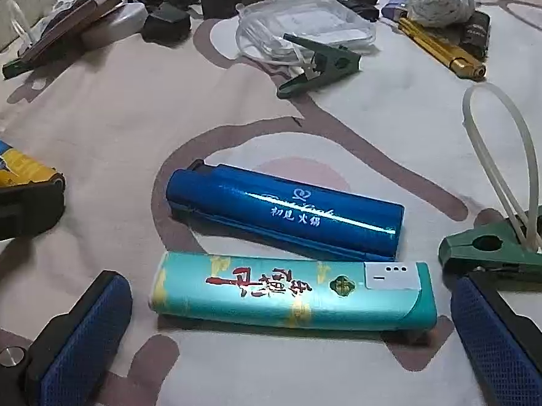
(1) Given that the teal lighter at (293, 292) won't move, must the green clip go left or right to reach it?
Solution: Left
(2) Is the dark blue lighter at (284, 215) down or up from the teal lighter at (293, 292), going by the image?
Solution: Up
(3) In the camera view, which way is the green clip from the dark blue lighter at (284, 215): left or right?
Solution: Right
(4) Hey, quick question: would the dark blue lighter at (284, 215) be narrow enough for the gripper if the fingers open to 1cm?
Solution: No
